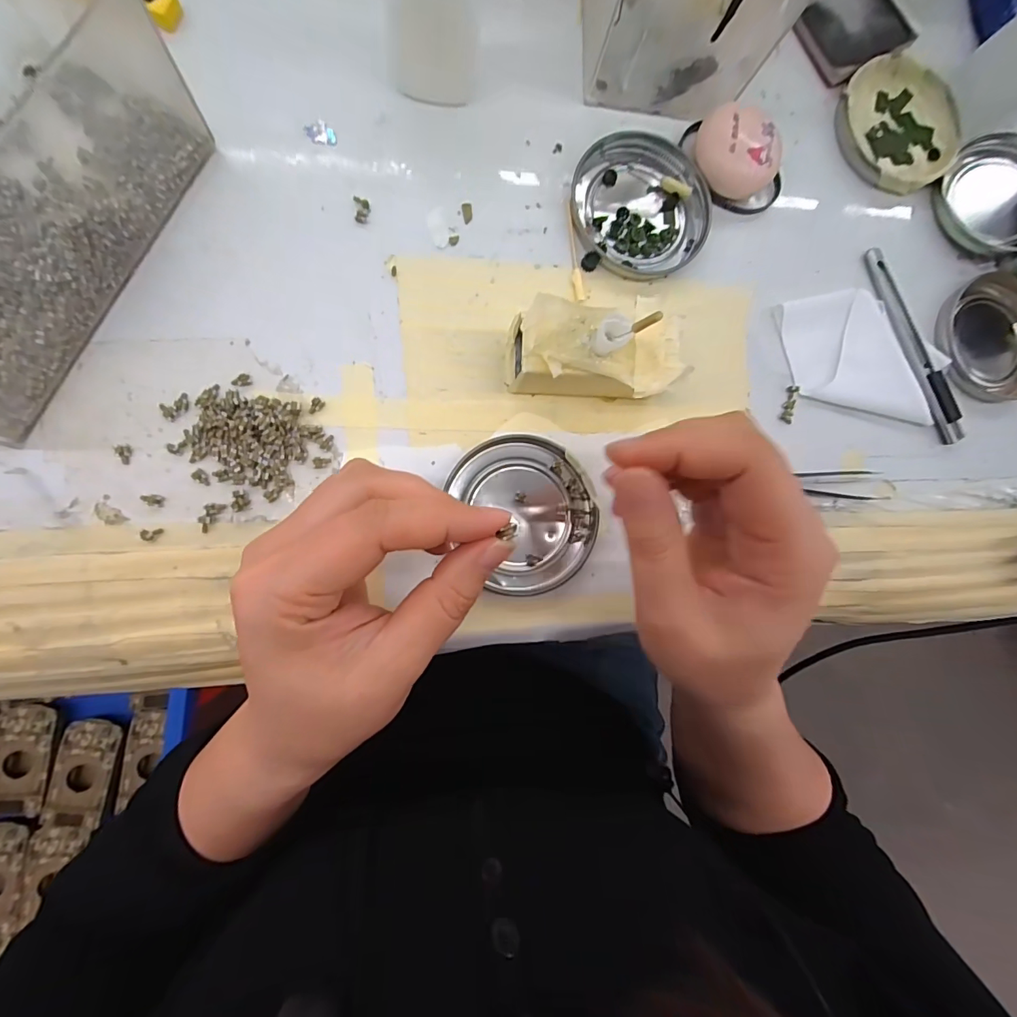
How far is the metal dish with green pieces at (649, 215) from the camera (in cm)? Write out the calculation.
Edge pixels: (641, 131), (641, 281)
Actual size across the view: about 8.3 cm
Size in the image = 281 - 131 = 150 px
Focal length: about 450 px
Depth = focal length * actual size / size in the image = 450 * 8.3 / 150 = 24.9 cm
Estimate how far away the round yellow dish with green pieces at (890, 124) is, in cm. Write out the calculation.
Edge pixels: (898, 53), (898, 195)
Actual size across the view: about 8.8 cm
Size in the image = 195 - 53 = 142 px
Depth = focal length * actual size / size in the image = 450 * 8.8 / 142 = 27.9 cm
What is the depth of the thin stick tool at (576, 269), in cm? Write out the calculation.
Edge pixels: (567, 206), (582, 302)
Actual size across the view: about 5.4 cm
Size in the image = sqrt((582 - 567)^2 + (302 - 206)^2) = 97 px
Depth = focal length * actual size / size in the image = 450 * 5.4 / 97 = 25.1 cm
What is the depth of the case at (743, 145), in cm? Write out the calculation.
Edge pixels: (737, 102), (737, 201)
Actual size across the view: about 5.5 cm
Size in the image = 201 - 102 = 99 px
Depth = focal length * actual size / size in the image = 450 * 5.5 / 99 = 25.0 cm
